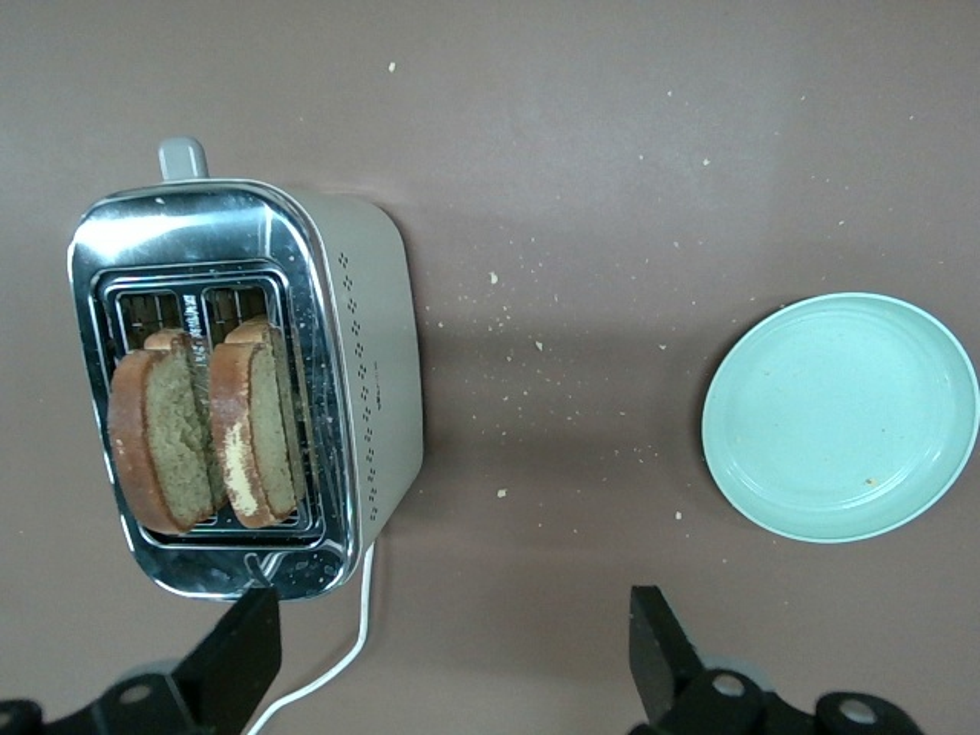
Query: Does the toaster at (195, 253) measure wider than 10 inches across?
Result: no
Query: What's the depth to the toaster at (195, 253)? Answer in inches. No need to be exact. Write numbers in words.
Result: twelve inches
Query: closer to camera: the slice at (158, 435) or the blue plate at (838, 427)?
Result: the slice
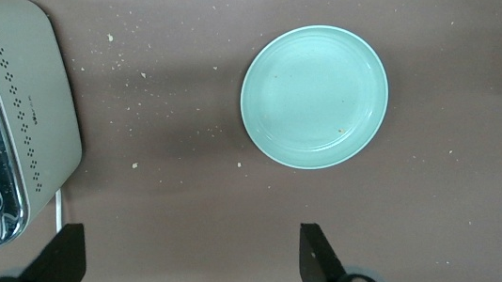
Query: Does the plate at (314, 94) measure wider than 3.5 inches across?
Result: yes
Query: What's the depth to the plate at (314, 94)? Answer in inches. No need to be exact. Write numbers in words.
Result: twenty inches
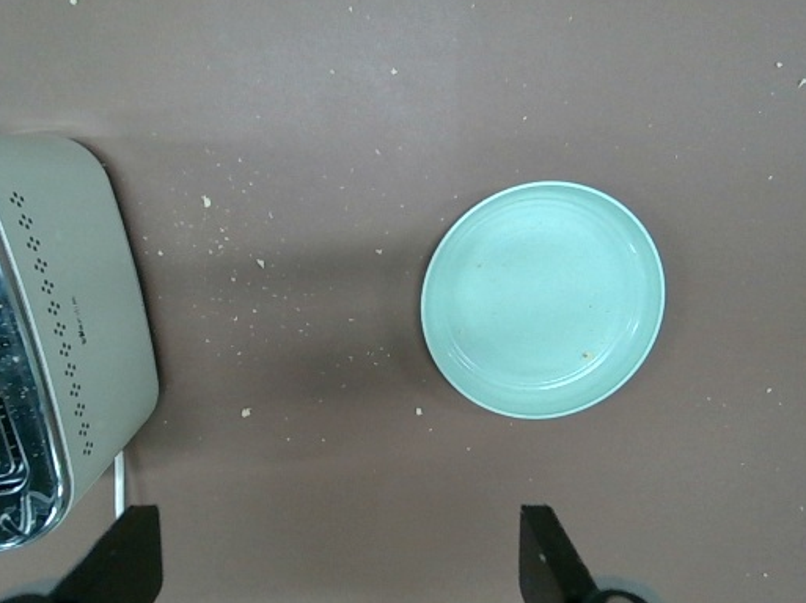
Query: What's the depth to the plate at (544, 289)? Answer in inches. No need to be exact. Write numbers in words.
Result: twenty inches
